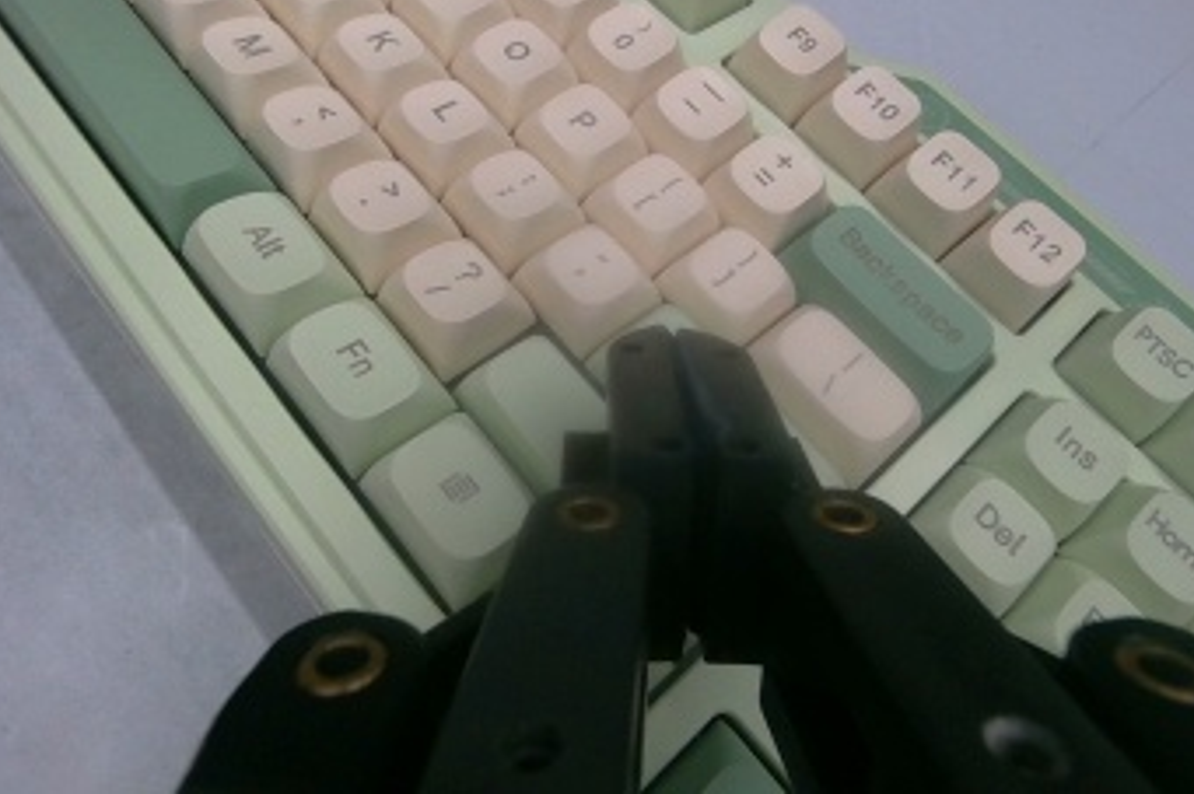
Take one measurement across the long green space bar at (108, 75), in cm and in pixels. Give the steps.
Real size ≈ 1.8 cm
Edges: (66, 109), (154, 39)
Size in the image = √((154 − 66)² + (109 − 39)²) = 112 px
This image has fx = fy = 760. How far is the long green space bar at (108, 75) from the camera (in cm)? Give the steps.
Distance = focal length × real size / size in the image = 760 × 1.8 / 112 = 12.2 cm
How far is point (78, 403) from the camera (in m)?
0.122
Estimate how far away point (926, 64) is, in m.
0.215
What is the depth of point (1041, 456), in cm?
11.5
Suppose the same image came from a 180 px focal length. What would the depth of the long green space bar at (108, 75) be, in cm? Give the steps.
Distance = focal length × real size / size in the image = 180 × 1.8 / 112 = 2.9 cm
